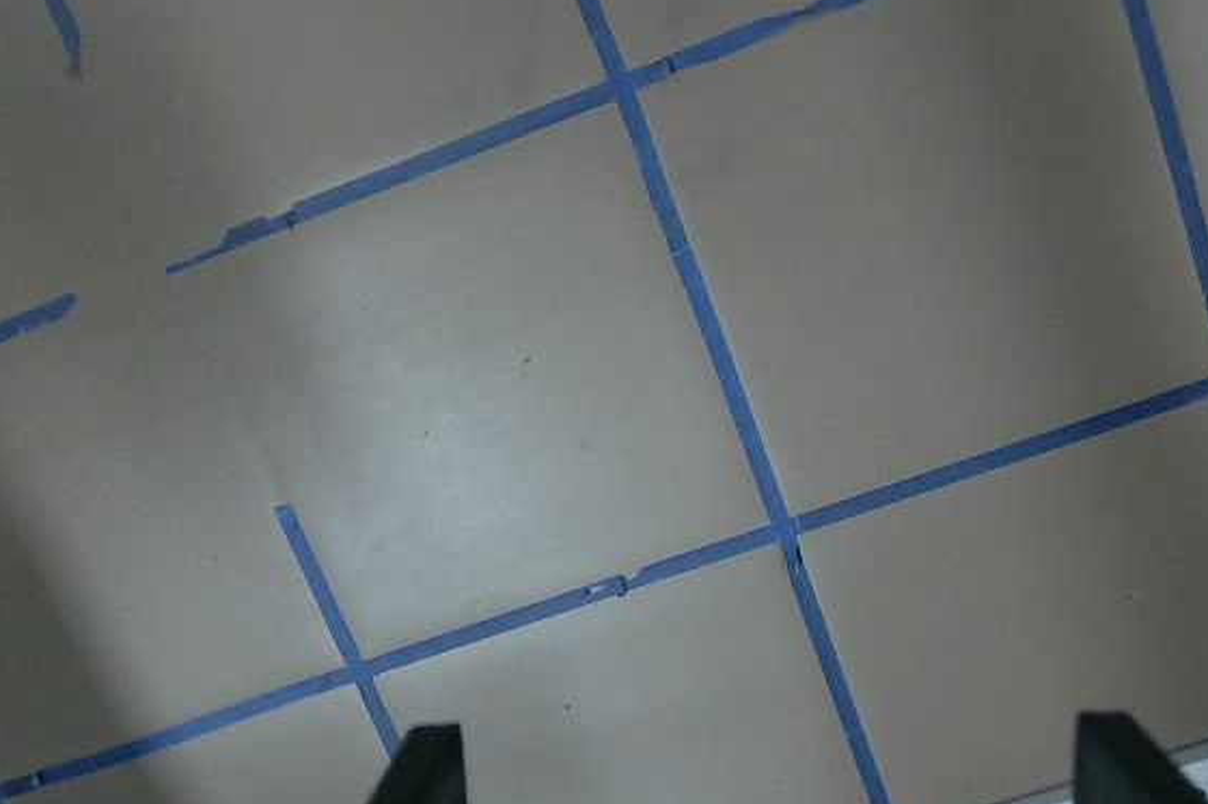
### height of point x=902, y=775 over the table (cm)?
About 0.0 cm

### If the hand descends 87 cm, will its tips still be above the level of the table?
No

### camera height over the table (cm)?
About 50.2 cm

